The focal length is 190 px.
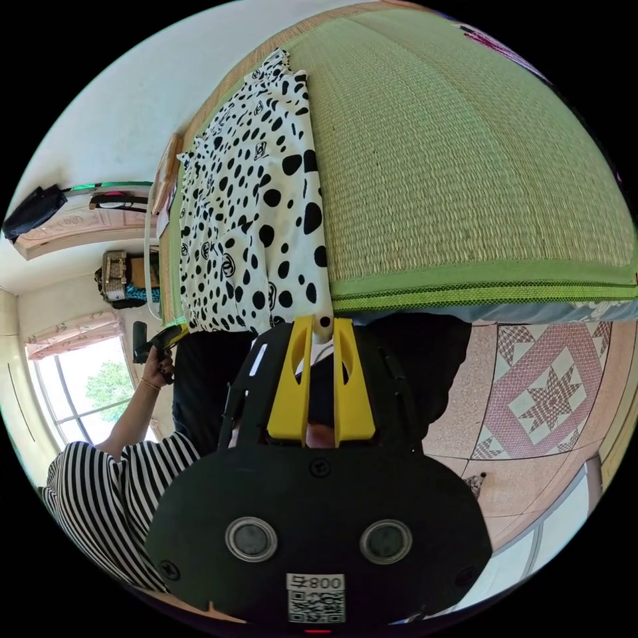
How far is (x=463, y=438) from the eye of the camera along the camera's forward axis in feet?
1.68

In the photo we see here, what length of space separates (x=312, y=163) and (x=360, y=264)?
0.354 ft

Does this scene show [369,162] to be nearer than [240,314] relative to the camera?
Yes

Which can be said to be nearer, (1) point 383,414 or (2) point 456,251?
(1) point 383,414

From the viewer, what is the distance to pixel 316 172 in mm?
133

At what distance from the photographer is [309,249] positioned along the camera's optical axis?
5.86 inches

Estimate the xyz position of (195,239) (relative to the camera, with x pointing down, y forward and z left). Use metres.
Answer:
(-0.192, 0.341, 0.285)

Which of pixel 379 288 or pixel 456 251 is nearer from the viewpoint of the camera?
pixel 456 251

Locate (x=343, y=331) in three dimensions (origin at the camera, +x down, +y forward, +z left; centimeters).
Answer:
(0.4, 10.5, -1.3)

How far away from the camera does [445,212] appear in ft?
0.29

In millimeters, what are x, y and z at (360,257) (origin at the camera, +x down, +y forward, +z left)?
(-49, 131, -30)

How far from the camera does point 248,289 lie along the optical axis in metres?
0.21

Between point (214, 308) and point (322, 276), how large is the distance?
23.2 centimetres

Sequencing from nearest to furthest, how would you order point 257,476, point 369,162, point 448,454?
point 257,476
point 369,162
point 448,454

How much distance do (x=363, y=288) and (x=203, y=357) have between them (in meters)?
0.45

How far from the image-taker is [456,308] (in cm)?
9.9

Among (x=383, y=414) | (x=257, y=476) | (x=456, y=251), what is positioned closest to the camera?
(x=257, y=476)

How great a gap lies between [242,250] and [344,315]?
0.16 meters

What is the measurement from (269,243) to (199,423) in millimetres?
377

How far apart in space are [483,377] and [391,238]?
0.66 meters

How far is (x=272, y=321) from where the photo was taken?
0.20m

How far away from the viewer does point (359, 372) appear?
0.08 meters

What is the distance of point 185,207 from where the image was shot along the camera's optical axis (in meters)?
0.39
